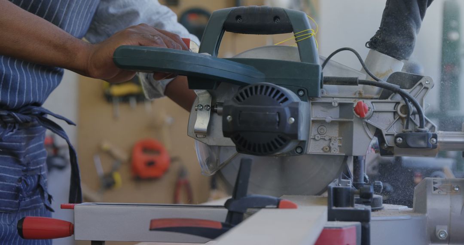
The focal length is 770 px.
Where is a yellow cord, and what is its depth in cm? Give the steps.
Pixel: (305, 35)
Edge pixels: (274, 44), (318, 28)
Size in pixels = sqrt((318 - 274)**2 + (44 - 28)**2) = 47 px
Physical size ~ 7.6 cm
Distance from the camera = focal length * physical size / size in pixels = 770 * 7.6 / 47 = 124.5 cm
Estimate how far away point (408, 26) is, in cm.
129.4
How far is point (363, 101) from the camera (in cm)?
123.4
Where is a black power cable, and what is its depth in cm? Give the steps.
Pixel: (383, 86)
Edge pixels: (331, 53), (424, 117)
Size in pixels = sqrt((424 - 331)**2 + (117 - 53)**2) = 113 px
Physical size ~ 18.0 cm
Distance from the camera = focal length * physical size / size in pixels = 770 * 18.0 / 113 = 122.7 cm
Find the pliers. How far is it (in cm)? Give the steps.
Pixel: (184, 184)
Edge pixels: (181, 165), (187, 203)
Size in pixels = sqrt((187 - 181)**2 + (203 - 165)**2) = 38 px
Physical size ~ 17.0 cm
Distance from the camera = focal length * physical size / size in pixels = 770 * 17.0 / 38 = 344.5 cm
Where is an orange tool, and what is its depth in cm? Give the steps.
Pixel: (149, 159)
Edge pixels: (147, 178), (152, 139)
Size in pixels = sqrt((152 - 147)**2 + (178 - 139)**2) = 39 px
Physical size ~ 17.8 cm
Distance from the camera = focal length * physical size / size in pixels = 770 * 17.8 / 39 = 351.4 cm
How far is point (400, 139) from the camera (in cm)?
121.0
